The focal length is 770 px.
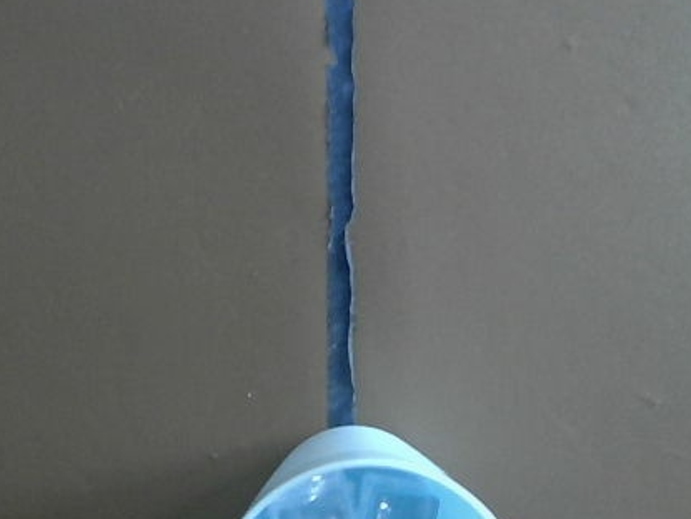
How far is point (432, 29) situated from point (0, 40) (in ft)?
0.482

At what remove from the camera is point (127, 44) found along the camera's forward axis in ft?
0.854

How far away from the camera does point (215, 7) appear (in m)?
0.261

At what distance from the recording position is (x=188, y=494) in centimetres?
26.3

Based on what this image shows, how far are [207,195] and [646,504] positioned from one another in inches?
7.28

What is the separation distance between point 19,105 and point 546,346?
0.198 m

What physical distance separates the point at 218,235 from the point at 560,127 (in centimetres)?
12.3

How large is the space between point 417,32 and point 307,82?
41 mm

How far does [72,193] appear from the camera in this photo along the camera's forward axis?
10.27 inches

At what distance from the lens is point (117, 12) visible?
26.0 cm

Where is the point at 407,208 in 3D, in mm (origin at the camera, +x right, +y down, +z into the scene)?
(21, -17, 264)

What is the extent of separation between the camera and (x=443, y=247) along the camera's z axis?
265 mm

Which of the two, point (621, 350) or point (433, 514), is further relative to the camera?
point (621, 350)

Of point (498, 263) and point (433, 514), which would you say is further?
point (498, 263)

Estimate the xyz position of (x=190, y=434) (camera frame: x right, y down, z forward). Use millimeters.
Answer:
(-53, 60, 263)

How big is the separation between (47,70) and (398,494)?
0.184 m

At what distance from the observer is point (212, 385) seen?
0.263 m

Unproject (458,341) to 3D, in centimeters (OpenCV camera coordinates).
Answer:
(3.9, 2.8, 26.5)

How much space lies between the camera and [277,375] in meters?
0.264

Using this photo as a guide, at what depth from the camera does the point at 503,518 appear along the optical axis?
0.874 feet
